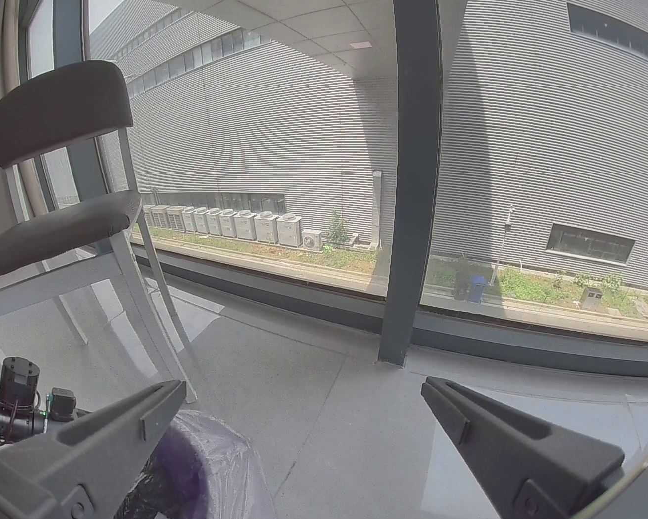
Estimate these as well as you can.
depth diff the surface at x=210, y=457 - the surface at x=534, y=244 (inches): -11.0
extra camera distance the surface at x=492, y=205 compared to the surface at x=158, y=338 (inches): 3.9
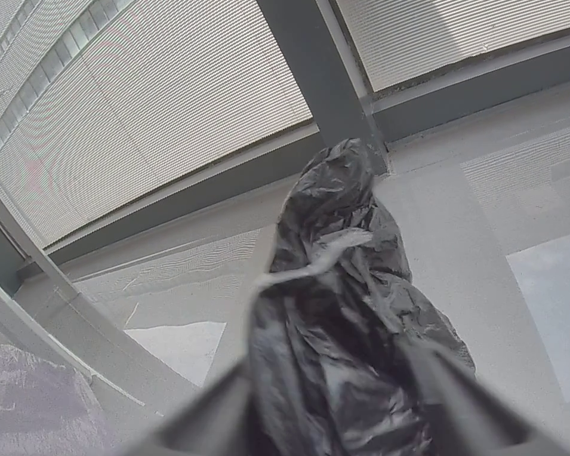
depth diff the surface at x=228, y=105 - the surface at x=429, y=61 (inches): 5.4
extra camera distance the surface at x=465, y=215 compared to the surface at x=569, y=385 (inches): 5.5
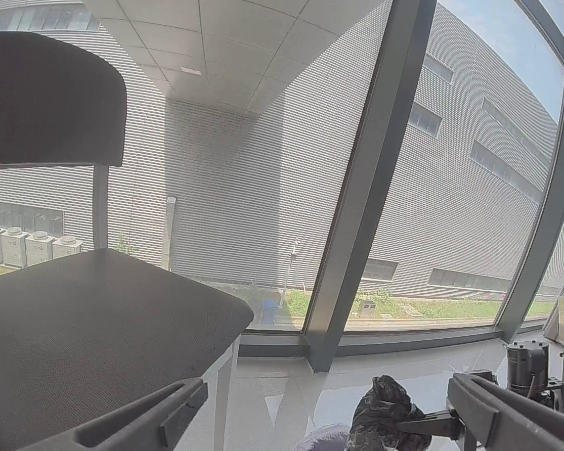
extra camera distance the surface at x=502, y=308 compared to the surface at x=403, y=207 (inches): 14.9
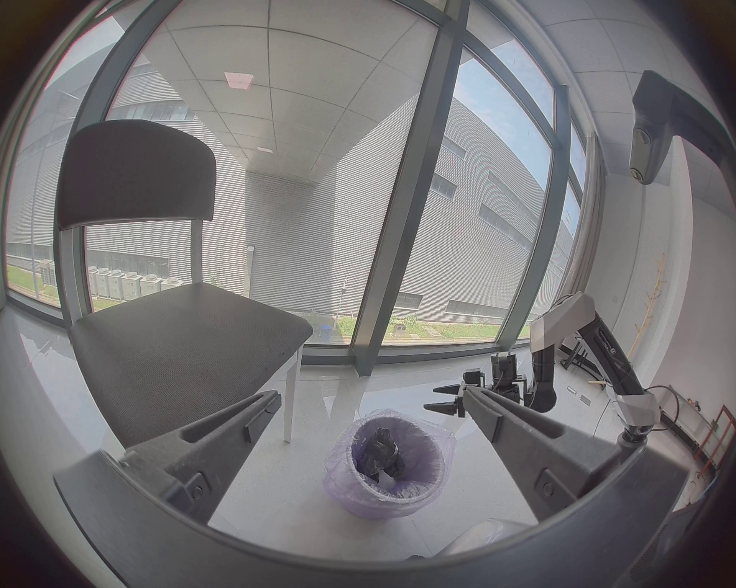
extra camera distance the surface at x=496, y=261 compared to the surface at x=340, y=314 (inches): 12.3
